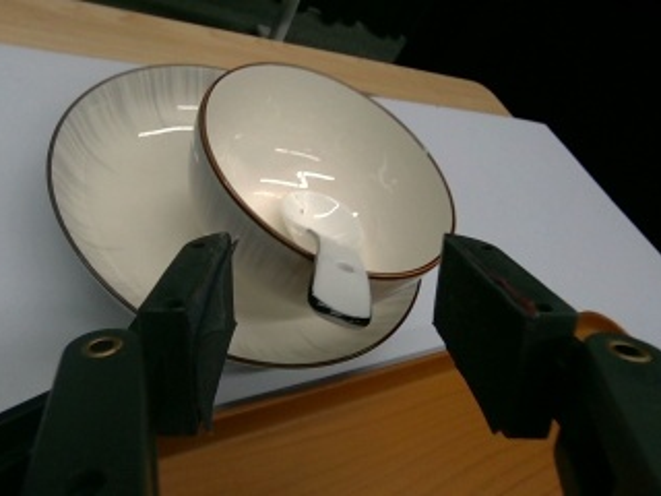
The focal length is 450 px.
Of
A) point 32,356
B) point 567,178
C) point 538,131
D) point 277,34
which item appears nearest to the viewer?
point 32,356

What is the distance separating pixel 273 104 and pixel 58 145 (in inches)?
3.69

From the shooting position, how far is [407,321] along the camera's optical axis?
251 mm

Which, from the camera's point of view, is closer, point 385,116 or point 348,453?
point 348,453

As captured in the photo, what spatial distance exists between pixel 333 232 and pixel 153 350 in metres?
0.15

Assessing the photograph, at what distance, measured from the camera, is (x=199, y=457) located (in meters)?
0.16

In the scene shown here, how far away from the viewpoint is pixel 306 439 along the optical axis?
0.18m

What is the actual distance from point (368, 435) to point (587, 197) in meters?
0.40

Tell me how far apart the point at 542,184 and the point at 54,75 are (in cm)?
41.0

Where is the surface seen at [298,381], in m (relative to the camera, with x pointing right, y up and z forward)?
(-0.014, -0.058, 0.195)

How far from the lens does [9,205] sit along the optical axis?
0.587 feet

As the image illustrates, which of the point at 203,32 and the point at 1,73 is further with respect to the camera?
the point at 203,32

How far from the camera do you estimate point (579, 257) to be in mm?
391

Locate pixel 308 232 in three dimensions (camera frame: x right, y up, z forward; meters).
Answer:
(-0.011, 0.007, 0.209)

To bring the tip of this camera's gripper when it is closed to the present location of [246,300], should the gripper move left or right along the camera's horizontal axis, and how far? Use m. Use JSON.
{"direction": "left", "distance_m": 0.034}

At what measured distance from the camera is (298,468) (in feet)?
0.57

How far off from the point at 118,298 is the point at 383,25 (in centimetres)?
230.0

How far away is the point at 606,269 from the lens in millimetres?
401

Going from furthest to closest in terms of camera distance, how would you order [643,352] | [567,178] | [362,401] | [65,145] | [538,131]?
[538,131], [567,178], [362,401], [65,145], [643,352]

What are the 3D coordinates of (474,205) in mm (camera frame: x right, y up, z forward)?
(111, 33, 360)

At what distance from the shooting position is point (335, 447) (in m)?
0.18

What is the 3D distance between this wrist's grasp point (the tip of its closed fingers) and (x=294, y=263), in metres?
0.03

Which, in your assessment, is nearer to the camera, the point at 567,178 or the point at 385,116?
the point at 385,116

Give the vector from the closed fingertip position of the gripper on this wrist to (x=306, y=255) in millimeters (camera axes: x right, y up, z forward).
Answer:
(-8, 5, 28)

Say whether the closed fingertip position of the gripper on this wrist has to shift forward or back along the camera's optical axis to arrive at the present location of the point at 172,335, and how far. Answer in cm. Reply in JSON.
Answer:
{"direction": "back", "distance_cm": 4.4}

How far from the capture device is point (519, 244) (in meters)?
0.36

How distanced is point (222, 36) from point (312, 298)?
13.51 inches
